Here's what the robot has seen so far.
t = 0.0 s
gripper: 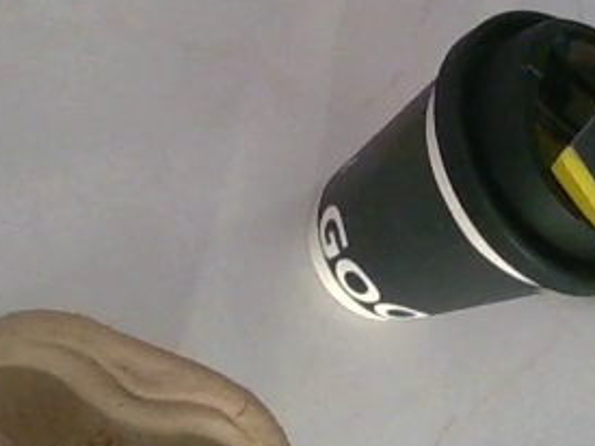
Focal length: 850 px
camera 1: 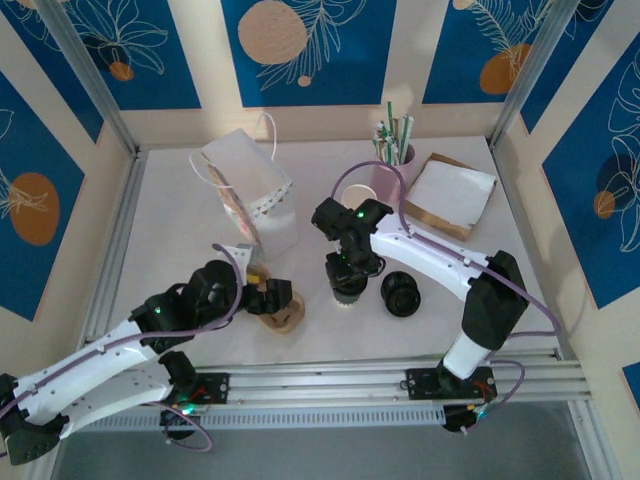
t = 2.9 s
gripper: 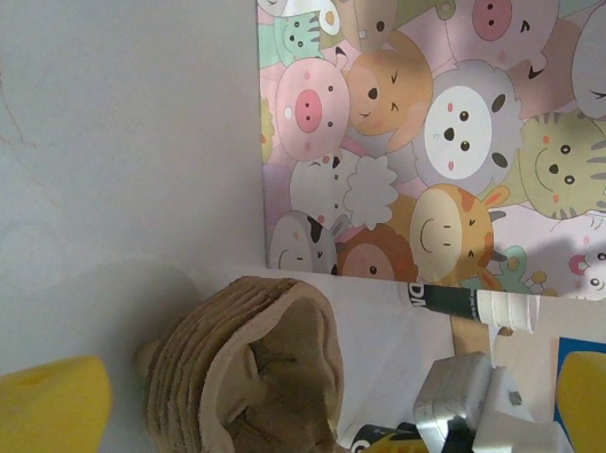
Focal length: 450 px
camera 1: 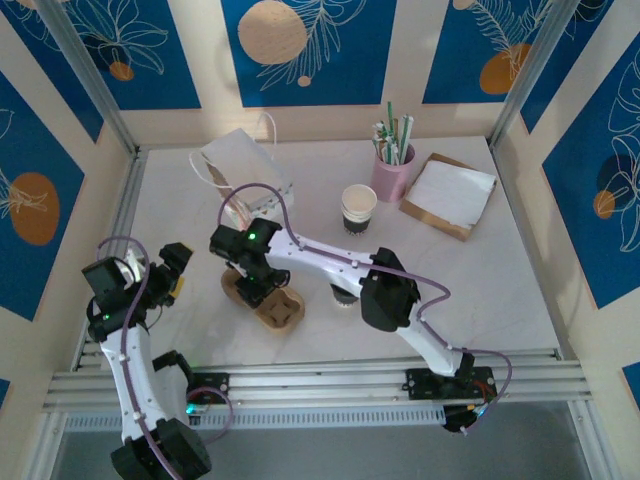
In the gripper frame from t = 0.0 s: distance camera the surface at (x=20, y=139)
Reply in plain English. Roughly 28.6 cm.
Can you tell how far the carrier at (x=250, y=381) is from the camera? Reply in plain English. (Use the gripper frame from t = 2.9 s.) I'd say 26.5 cm.
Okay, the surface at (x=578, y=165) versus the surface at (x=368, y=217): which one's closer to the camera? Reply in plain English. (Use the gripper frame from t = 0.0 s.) The nearer one is the surface at (x=578, y=165).
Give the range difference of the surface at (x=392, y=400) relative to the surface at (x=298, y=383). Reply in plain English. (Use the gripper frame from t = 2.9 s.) 24.9 cm.
